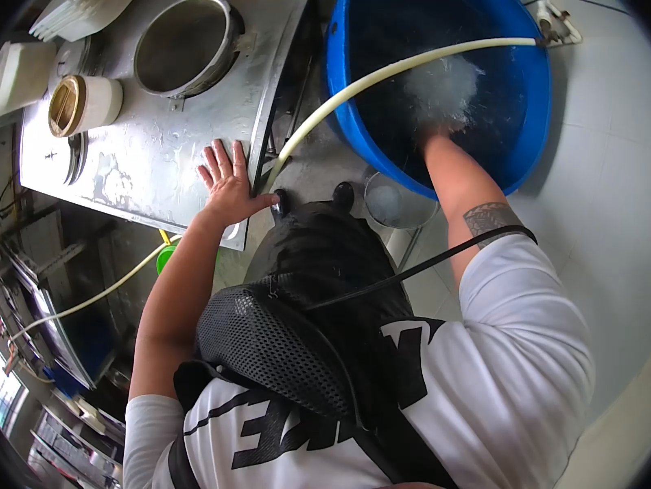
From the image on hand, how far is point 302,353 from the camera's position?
0.16 metres

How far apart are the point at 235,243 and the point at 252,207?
116 millimetres

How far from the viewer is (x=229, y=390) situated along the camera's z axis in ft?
0.58

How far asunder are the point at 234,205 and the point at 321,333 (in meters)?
0.34

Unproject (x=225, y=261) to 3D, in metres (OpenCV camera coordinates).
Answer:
(-0.622, 0.103, 1.467)

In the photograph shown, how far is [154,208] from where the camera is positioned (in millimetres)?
501

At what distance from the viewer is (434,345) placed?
170 millimetres

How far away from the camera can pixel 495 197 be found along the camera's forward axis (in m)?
0.25

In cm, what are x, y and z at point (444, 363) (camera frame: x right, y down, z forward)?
(8.5, 8.5, 15.0)

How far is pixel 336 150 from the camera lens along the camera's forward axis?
1.18 metres

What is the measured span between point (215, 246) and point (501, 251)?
411 mm

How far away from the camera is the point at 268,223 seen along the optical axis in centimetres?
135.6

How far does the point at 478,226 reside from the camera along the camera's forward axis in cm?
23.4

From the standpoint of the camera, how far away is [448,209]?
1.048 feet

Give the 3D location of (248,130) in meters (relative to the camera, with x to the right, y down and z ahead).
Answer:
(-0.149, -0.221, 0.437)

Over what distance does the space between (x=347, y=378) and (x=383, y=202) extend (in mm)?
982
